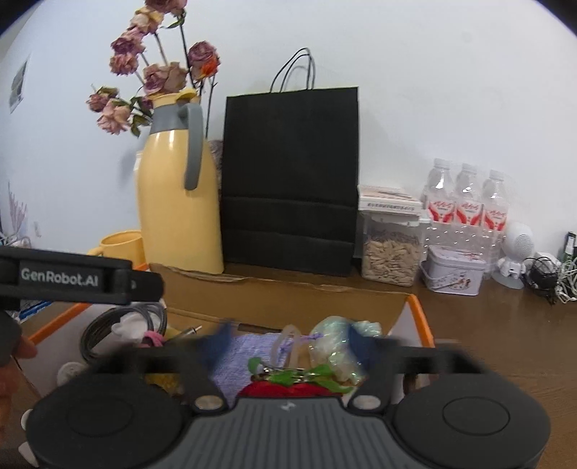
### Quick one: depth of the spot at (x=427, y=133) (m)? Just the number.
0.44

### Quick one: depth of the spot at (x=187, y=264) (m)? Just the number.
0.40

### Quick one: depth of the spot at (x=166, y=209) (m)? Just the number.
0.36

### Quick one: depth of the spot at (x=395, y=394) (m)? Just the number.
0.06

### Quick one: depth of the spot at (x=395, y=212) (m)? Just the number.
0.37

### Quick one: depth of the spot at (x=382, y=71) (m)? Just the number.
0.41

